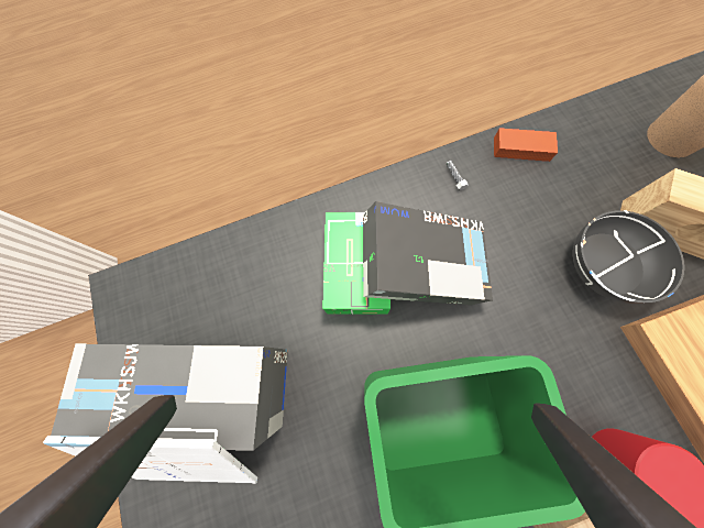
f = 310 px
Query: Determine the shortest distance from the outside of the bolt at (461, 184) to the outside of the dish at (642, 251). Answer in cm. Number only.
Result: 10.2
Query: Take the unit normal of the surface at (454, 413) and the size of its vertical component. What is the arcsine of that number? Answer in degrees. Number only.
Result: 90
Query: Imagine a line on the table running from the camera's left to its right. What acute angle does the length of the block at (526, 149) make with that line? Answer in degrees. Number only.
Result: 7
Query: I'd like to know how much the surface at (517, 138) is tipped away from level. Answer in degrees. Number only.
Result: 0
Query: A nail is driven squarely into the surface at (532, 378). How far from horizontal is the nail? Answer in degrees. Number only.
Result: 0
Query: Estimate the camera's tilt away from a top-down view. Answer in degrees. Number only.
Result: 17
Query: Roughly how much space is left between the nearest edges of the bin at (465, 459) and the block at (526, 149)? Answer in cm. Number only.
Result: 19.9
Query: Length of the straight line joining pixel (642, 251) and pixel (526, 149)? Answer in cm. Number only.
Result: 13.6
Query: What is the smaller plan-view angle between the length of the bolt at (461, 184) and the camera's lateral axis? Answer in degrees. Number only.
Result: 68
